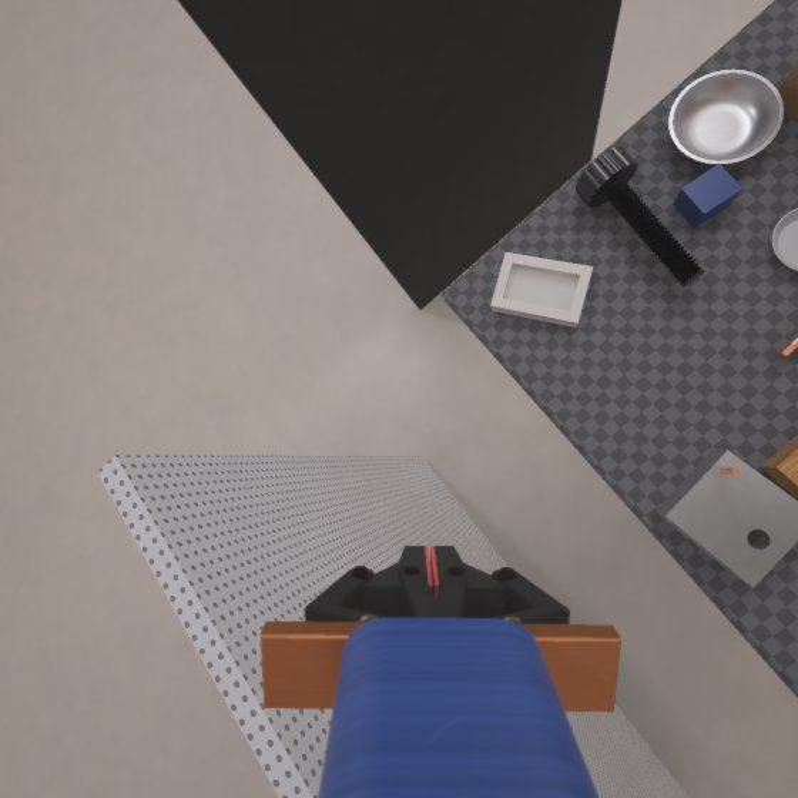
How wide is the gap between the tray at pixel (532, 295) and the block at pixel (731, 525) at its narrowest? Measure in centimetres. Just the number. 15
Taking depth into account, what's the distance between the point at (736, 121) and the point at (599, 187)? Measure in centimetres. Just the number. 14
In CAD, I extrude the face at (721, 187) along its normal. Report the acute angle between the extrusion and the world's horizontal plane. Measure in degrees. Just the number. 90
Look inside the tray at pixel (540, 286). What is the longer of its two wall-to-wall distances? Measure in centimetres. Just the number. 6
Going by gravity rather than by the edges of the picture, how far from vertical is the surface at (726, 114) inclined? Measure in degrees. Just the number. 90
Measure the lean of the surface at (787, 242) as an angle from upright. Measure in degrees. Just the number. 90
